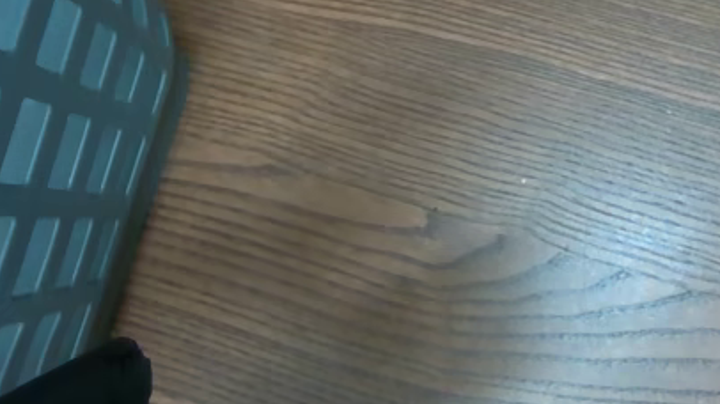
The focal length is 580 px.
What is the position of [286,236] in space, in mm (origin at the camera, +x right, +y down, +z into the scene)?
(-35, 17, 298)

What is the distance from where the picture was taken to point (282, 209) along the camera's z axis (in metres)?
0.299

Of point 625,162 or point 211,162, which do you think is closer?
point 625,162

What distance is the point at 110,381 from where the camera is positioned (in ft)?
0.298

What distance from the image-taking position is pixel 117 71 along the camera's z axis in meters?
0.230

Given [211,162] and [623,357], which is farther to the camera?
[211,162]

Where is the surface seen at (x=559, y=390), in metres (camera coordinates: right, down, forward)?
(0.096, 0.091, 0.270)

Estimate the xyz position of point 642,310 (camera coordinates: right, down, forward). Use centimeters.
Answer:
(13.7, 5.3, 26.5)

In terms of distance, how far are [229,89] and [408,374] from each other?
171mm

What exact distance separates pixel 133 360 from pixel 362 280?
19.6cm

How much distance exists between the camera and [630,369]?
10.43 inches

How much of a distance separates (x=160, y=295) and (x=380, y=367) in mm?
116

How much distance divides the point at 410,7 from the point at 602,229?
0.492 ft

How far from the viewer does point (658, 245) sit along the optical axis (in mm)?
266

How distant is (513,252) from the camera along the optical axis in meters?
0.278

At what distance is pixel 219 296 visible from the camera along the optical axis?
0.990ft

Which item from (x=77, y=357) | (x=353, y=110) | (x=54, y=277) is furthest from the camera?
(x=353, y=110)

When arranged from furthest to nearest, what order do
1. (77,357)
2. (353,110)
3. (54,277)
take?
(353,110)
(77,357)
(54,277)

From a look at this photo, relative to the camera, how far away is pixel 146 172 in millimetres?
288

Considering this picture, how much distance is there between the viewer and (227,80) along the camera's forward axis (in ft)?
1.015

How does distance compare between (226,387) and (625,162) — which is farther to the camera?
(226,387)

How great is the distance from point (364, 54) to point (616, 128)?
0.441ft

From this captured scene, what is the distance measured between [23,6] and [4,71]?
20mm
